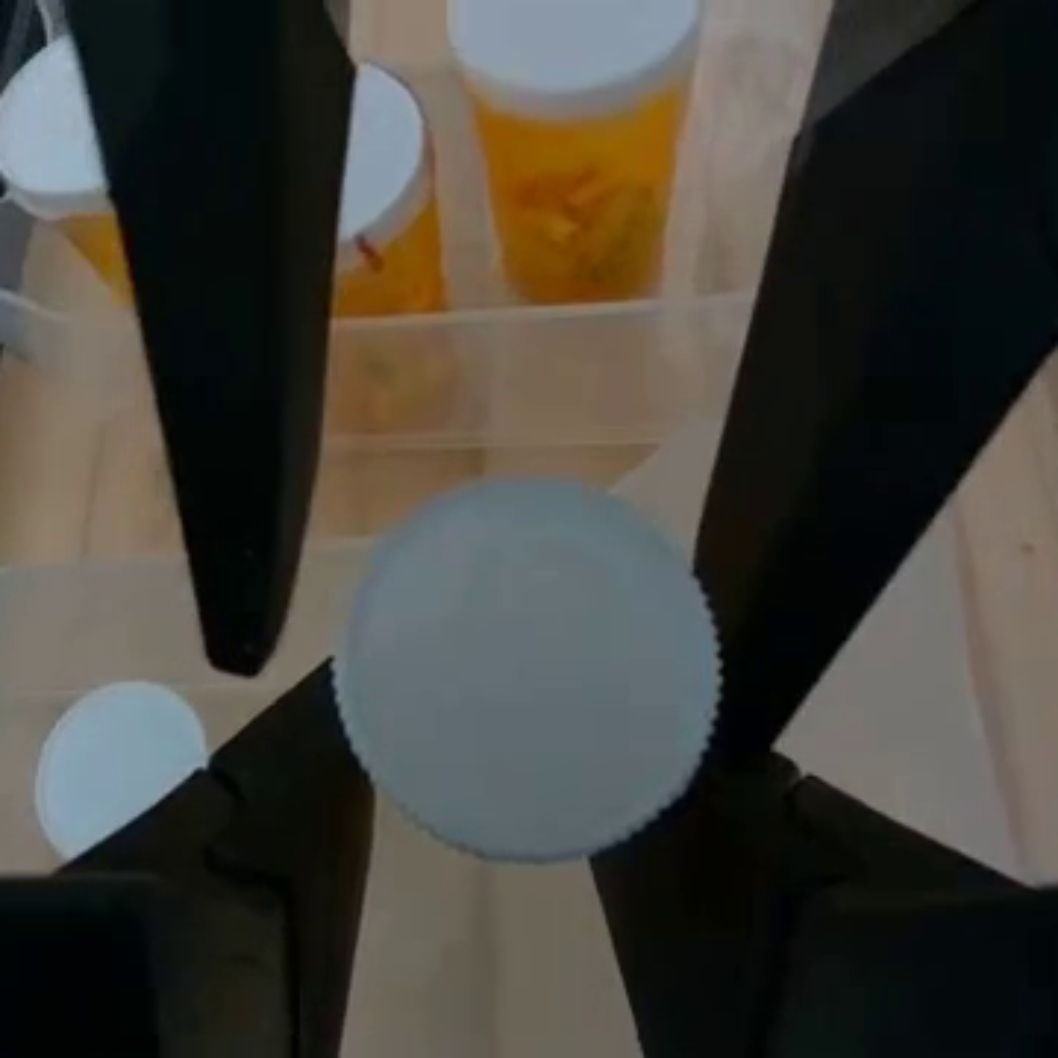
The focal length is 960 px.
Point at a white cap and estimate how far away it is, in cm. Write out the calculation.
Location: (527, 659)
Edge pixels: (469, 847), (594, 492)
Span in pixels = √((594 − 469)² + (847 − 492)²) = 376 px
Actual span ≈ 2.6 cm
Depth = focal length × actual span / span in pixels = 960 × 2.6 / 376 = 6.6 cm
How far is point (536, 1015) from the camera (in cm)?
16.9
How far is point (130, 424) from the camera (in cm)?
23.3
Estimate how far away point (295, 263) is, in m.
0.061
